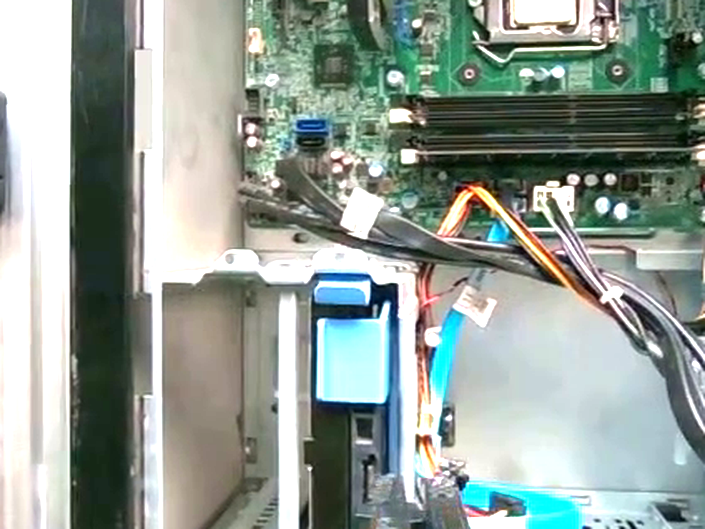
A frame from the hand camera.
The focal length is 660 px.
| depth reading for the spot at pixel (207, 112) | 0.305m |
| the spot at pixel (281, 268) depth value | 0.211m |
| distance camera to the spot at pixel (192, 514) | 0.284m |
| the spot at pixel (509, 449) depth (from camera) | 0.358m |
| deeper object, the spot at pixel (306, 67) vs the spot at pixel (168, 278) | The spot at pixel (306, 67) |
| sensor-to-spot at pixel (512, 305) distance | 0.354m |
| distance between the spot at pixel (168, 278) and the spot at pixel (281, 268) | 0.039m |
